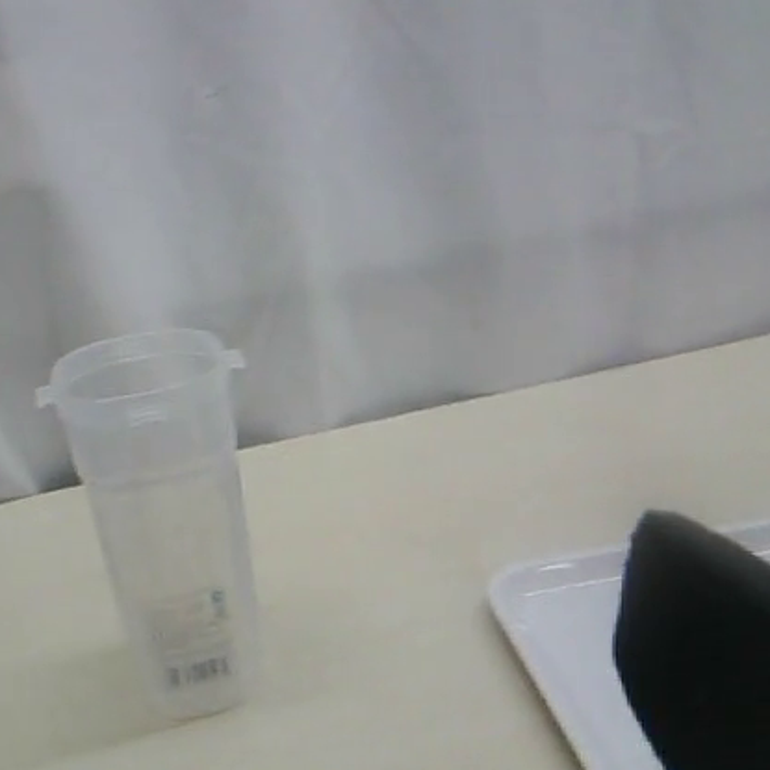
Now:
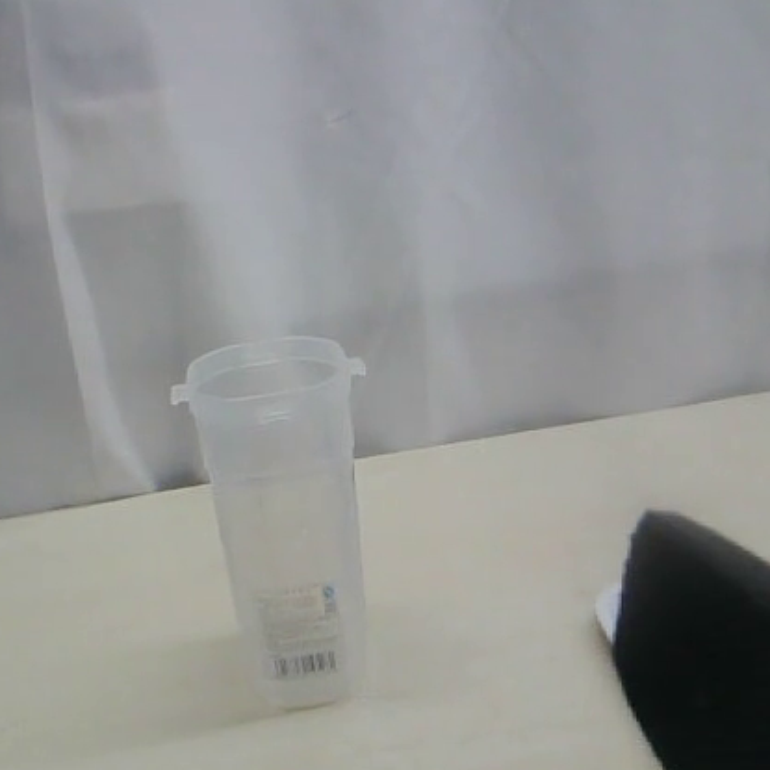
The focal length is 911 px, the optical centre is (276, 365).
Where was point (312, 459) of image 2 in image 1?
[193, 458]
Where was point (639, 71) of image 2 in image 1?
[510, 45]
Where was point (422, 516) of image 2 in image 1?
[314, 504]
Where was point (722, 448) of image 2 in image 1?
[602, 418]
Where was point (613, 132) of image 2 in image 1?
[487, 107]
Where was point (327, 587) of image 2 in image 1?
[216, 591]
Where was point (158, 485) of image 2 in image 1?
[42, 486]
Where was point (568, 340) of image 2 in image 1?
[452, 318]
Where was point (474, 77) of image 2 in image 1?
[347, 51]
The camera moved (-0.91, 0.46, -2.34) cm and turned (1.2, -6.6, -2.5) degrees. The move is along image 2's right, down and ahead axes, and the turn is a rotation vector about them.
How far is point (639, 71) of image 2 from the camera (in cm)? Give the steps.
In image 1: (510, 45)
Lens distortion: small
Without the rotation = (510, 45) rotated by (-1.2, 6.6, 2.5) degrees = (638, 68)
Parallax in y = 68 − 71 = -3 px, too small to triangulate
Depth ≈ 63.3 cm
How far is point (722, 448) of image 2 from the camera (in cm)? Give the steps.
In image 1: (602, 418)
Lens distortion: small
Without the rotation = (602, 418) rotated by (-1.2, 6.6, 2.5) degrees = (723, 458)
Parallax in y = 458 − 448 = 10 px
Pixels from centre = 458 − 365 = 93 px
Depth = (focal length × move down − pixels from centre × move ahead) / parallax = (911 × 0.46 − 93 × (-2.34)) / 10 = (419.06 − (-217.62)) / 10 = 636.68 / 10 = 63.7 cm
